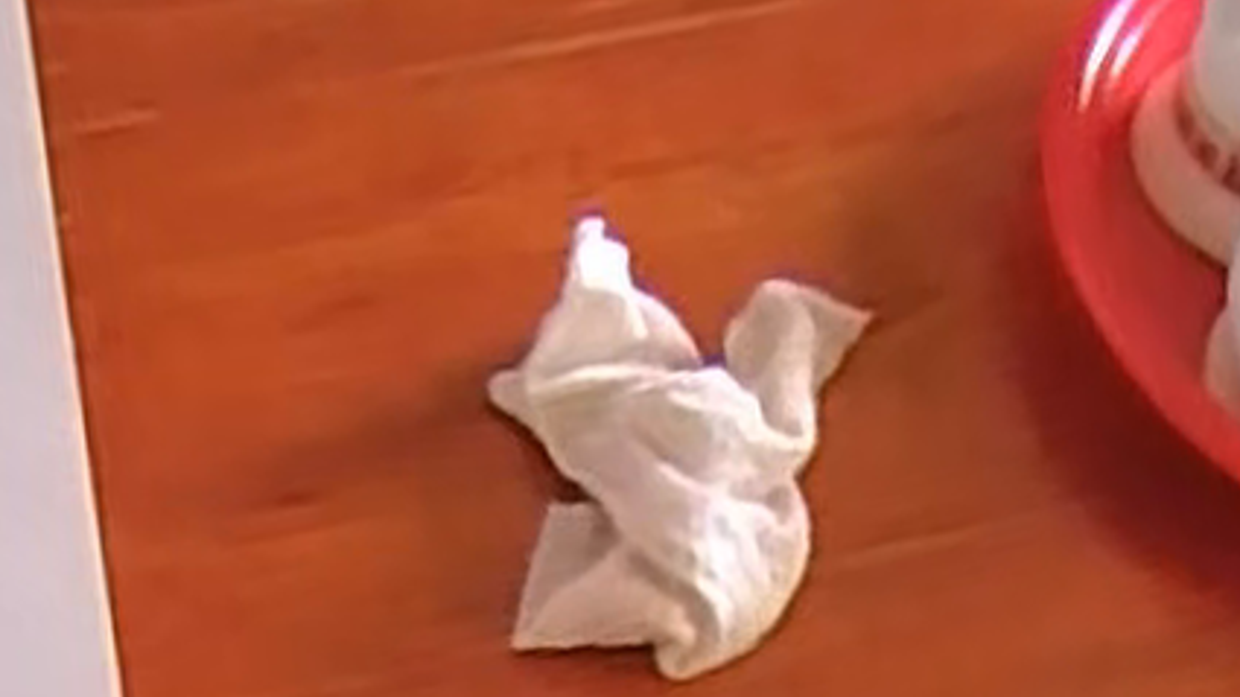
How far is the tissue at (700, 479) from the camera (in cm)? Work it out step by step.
Opposite edges: (612, 231), (516, 650)
True size ≈ 9.2 cm
Apparent size = √((612 − 516)² + (650 − 231)²) = 430 px
Focal length ≈ 2320 px
Depth = focal length × true size / apparent size = 2320 × 9.2 / 430 = 49.6 cm
